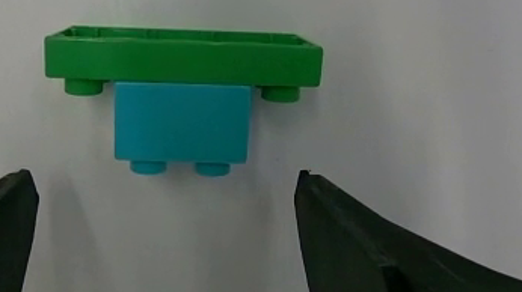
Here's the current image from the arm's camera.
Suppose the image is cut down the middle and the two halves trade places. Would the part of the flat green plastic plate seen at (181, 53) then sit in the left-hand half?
No
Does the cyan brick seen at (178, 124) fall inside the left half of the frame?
Yes
